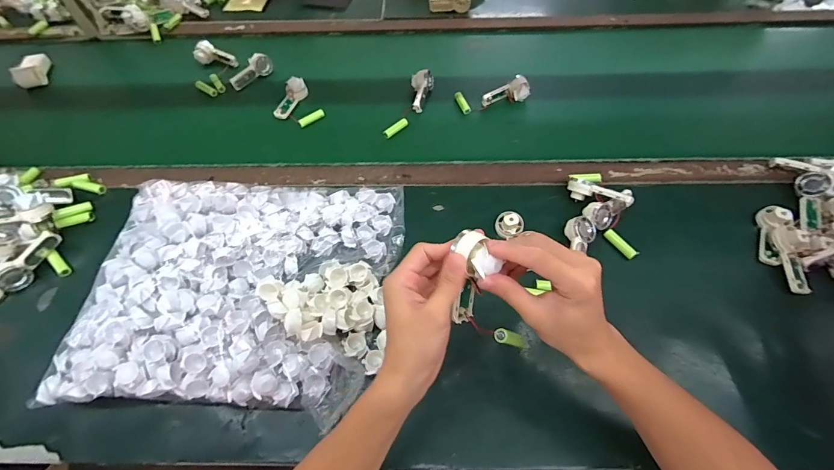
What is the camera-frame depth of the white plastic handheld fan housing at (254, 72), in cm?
78.1
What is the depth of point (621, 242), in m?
0.545
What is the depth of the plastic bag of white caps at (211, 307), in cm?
51.0
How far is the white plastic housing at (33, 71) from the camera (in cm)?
80.8
